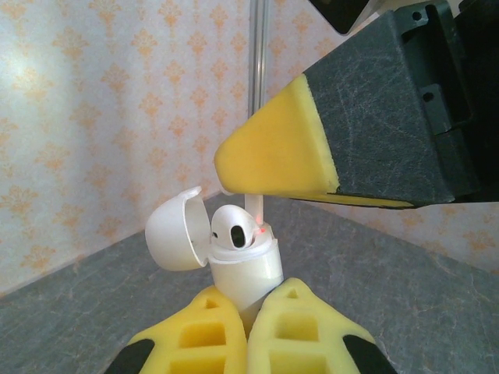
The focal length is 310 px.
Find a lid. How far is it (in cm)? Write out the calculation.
Position in the image: (177, 227)
Edge pixels: (170, 199), (187, 270)
Span in pixels = √((187 - 170)² + (270 - 199)²) = 73 px
True span ≈ 2.0 cm
Distance = focal length · true span / span in pixels = 310 · 2.0 / 73 = 8.5 cm
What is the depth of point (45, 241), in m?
0.583
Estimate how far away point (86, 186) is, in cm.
61.6
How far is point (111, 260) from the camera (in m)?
0.632
